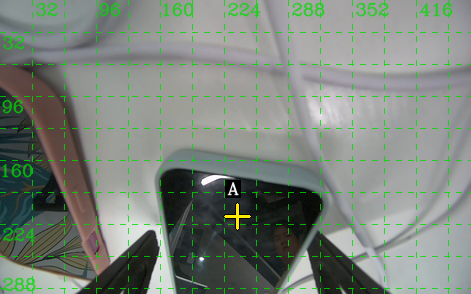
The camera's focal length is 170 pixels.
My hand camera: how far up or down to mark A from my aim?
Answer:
2.6 cm up.
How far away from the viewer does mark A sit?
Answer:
7.6 cm.
